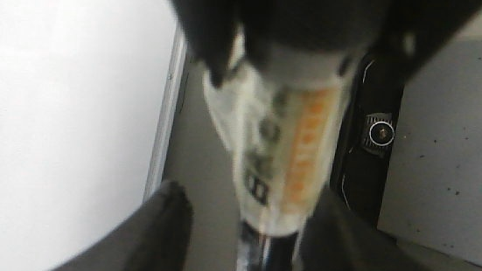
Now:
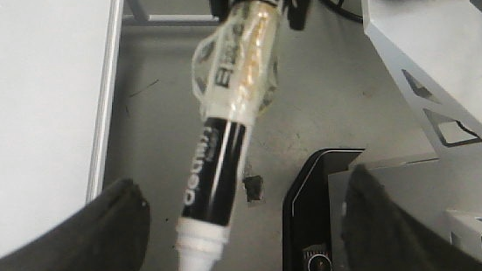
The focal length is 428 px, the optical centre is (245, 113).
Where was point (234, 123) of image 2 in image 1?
moved
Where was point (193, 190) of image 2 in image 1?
moved
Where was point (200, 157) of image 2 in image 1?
moved
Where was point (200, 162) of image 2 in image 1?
moved
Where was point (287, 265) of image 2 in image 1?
[345, 129]
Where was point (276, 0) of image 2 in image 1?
moved
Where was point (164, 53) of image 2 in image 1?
out of view
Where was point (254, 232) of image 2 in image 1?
hidden
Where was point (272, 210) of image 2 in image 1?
hidden
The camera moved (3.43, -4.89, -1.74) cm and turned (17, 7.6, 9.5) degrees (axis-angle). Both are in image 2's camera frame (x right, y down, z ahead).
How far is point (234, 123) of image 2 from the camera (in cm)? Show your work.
Same point in image 1: it moved, so can't triangulate
Depth by eye ≈ 12.6 cm
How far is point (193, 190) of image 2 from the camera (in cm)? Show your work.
Same point in image 1: it moved, so can't triangulate
Depth by eye ≈ 12.1 cm
